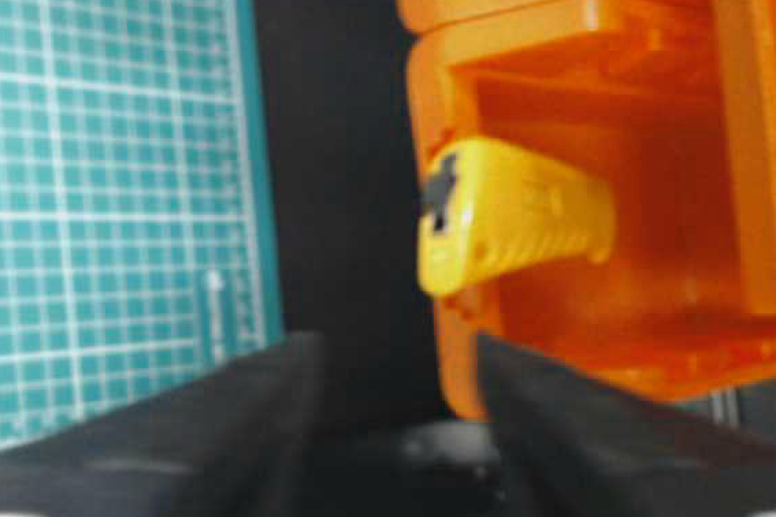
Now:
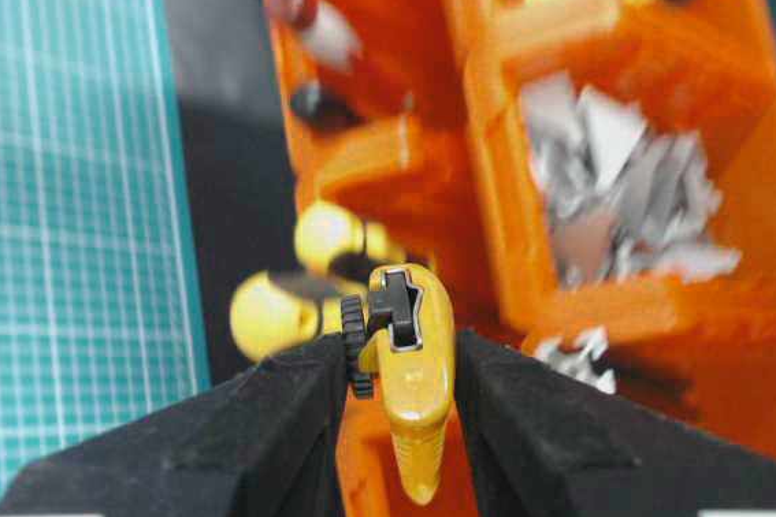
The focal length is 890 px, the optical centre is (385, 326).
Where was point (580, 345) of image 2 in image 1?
out of view
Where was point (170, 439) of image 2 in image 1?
on the gripper
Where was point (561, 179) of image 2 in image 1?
out of view
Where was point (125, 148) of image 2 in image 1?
out of view
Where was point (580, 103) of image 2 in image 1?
out of view
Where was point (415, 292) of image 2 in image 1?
moved
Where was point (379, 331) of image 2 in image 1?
moved
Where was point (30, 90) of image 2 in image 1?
out of view
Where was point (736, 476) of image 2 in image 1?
on the gripper
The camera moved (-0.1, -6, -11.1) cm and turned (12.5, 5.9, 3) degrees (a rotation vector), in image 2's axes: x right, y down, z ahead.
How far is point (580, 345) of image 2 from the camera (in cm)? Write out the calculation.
Match in image 1: out of view, so can't triangulate
Depth ≈ 26.2 cm
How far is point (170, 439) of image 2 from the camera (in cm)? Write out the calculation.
Match in image 1: it moves with the camera, so can't triangulate
Depth ≈ 8.8 cm
